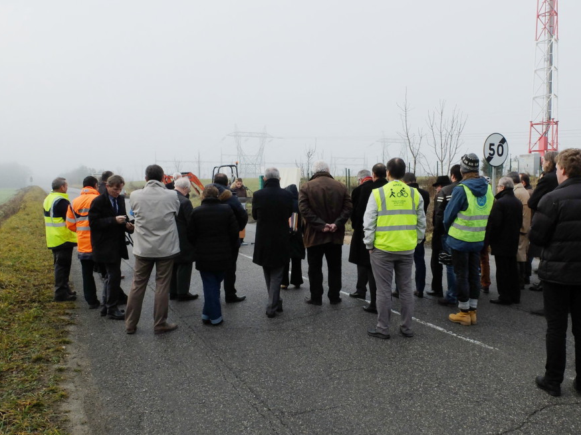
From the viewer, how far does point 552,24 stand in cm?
3446

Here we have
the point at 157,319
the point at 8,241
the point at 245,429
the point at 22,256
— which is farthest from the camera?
the point at 8,241

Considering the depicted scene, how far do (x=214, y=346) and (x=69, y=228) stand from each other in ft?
11.4

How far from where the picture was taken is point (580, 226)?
3563 millimetres

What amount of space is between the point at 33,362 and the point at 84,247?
7.06 ft

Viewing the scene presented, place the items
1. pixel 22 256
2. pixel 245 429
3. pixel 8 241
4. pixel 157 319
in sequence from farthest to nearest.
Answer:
pixel 8 241
pixel 22 256
pixel 157 319
pixel 245 429

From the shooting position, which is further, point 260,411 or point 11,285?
point 11,285

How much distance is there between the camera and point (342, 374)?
4206mm

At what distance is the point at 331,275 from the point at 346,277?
1.91 meters

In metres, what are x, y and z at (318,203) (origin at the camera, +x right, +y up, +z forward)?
(0.43, 0.21, 6.51)

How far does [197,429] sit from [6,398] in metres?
1.83

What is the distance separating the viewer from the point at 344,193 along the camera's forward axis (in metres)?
6.55

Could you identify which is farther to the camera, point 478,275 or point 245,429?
point 478,275

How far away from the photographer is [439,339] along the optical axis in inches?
199

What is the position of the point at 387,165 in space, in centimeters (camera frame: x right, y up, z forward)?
(122, 65, 540)

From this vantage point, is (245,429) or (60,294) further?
(60,294)

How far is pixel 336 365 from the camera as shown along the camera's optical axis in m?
4.41

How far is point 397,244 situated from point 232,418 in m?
2.73

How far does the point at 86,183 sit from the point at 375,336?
17.4 feet

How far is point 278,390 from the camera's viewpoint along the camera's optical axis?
3.91 m

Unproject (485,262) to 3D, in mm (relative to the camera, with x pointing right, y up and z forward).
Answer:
(3357, -780, 7277)

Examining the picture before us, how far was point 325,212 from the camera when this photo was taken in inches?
257

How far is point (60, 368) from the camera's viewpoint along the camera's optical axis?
4478 mm
